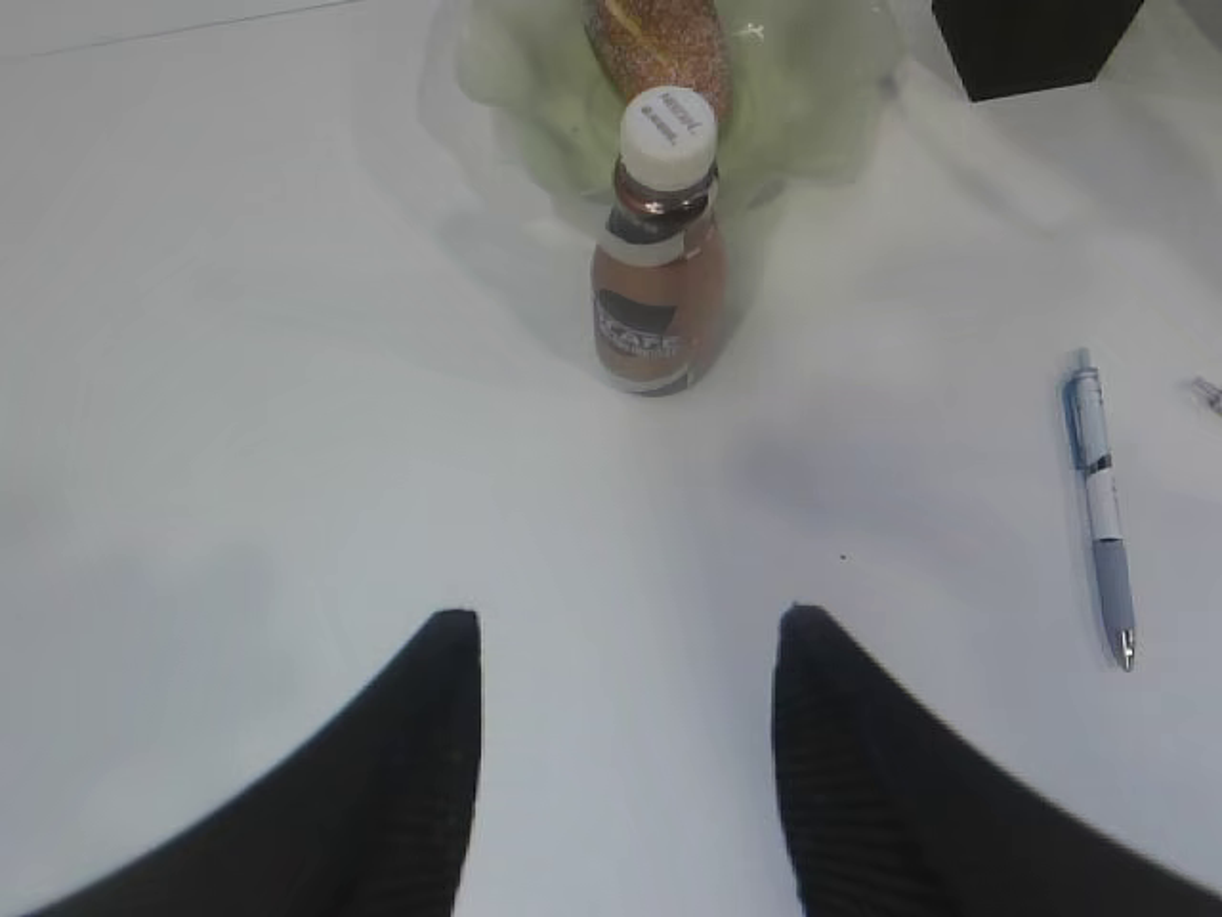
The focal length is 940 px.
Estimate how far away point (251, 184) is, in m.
0.502
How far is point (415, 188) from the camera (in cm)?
49.9
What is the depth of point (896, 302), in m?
0.470
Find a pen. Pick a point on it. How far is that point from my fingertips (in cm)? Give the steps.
Where the fingertips would meet: at (629, 675), depth ~ 12.0 cm
Pen: at (1093, 449), depth ~ 42.9 cm
Ahead = object depth - fingertip depth = 42.9 - 12.0 = 30.9 cm
Right of the fingertips ~ 21.6 cm
Down from the fingertips ~ -2.2 cm
Total distance = sqrt(ahead**2 + right**2 + down**2) = sqrt(30.9**2 + 21.6**2 + (-2.2)**2) = 37.8 cm
